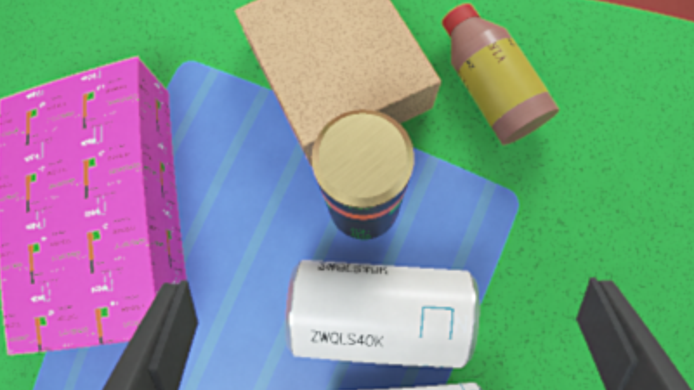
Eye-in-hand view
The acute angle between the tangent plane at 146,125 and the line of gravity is 2°.
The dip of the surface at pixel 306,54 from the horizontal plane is 0°.
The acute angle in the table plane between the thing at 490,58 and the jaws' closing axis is 62°.
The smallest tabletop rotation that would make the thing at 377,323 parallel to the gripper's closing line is 4°.
